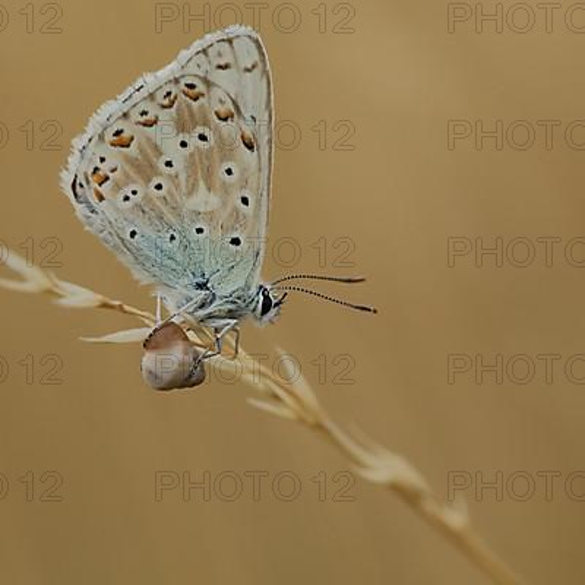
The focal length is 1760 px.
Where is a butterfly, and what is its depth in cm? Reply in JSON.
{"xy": [190, 183], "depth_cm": 10.4}
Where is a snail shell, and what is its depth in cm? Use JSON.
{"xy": [171, 360], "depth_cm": 8.5}
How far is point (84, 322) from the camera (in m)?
0.122
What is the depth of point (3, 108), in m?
0.126
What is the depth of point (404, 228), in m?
0.120
